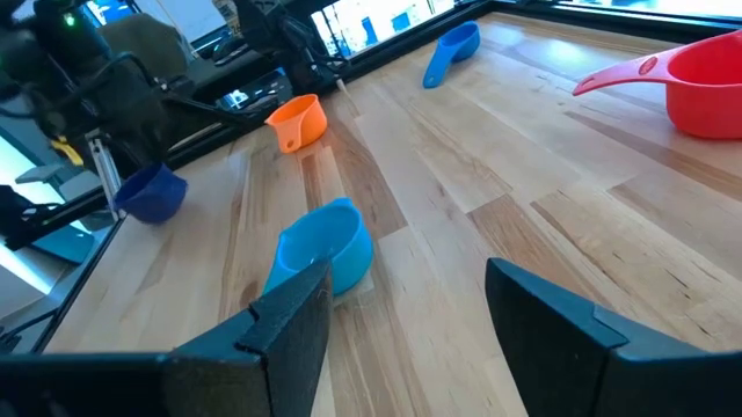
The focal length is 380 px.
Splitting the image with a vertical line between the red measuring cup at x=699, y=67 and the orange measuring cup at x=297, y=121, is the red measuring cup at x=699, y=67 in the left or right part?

right

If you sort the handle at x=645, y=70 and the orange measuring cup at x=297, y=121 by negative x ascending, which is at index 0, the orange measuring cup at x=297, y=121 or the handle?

the handle

